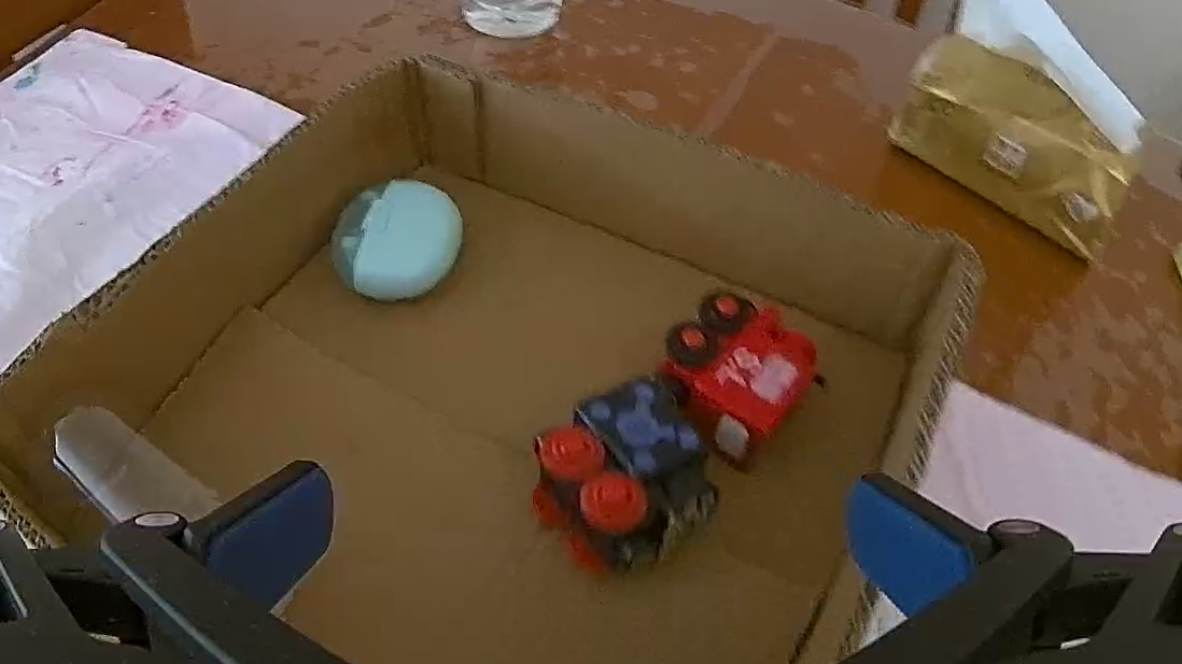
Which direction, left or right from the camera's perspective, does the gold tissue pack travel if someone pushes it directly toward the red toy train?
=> left
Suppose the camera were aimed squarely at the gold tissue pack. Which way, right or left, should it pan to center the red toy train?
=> left
